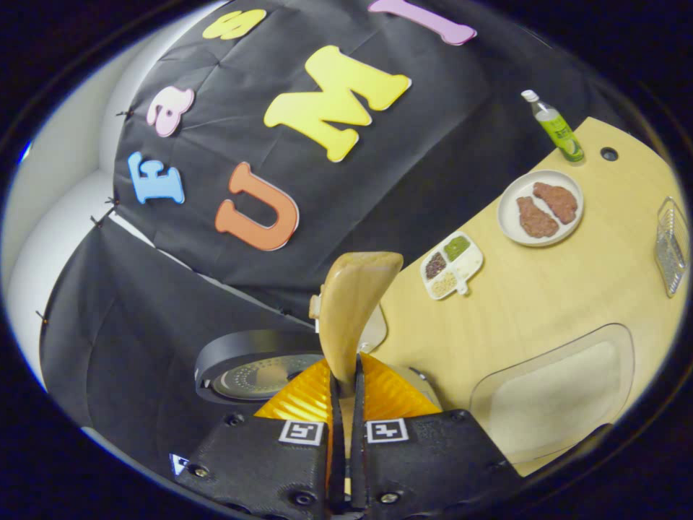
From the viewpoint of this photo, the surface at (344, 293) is 9.3 centimeters away.
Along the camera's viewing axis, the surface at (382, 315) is 67.4 centimeters out.
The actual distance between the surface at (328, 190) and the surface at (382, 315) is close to 45.2 centimeters.
